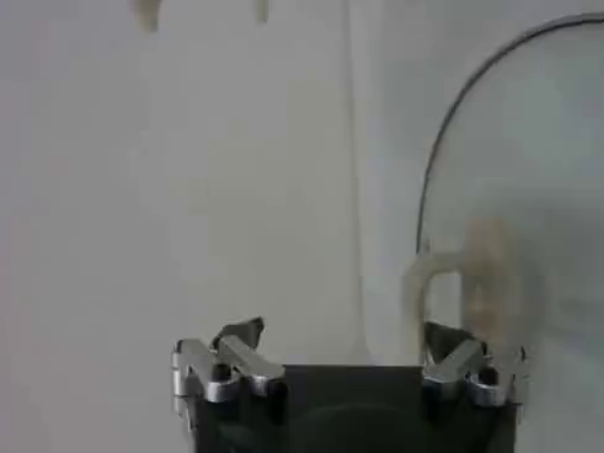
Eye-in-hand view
how far apart the lid at (572, 186) and the point at (343, 68)
Answer:
Roughly 16.6 inches.
Can you tell how far the lid at (572, 186) is from the camera?
Answer:
Roughly 6.9 inches from the viewpoint.
From the camera's point of view, which is nearer: the point at (49, 266) or the point at (583, 154)?
Answer:
Closer: the point at (583, 154)
Which is more close to camera, the point at (562, 417) or the point at (343, 68)?
Answer:
The point at (562, 417) sits closer.
